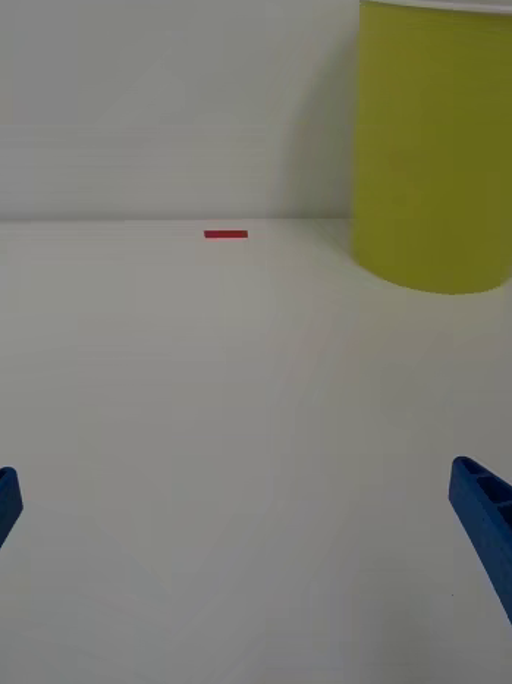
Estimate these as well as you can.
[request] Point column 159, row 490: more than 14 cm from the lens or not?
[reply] yes
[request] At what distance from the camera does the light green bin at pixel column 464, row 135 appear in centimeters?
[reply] 42.6
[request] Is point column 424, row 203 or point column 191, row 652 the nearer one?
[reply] point column 191, row 652
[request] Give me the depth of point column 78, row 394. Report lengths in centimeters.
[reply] 38.6
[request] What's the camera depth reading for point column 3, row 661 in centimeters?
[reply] 24.1
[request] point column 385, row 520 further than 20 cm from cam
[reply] yes
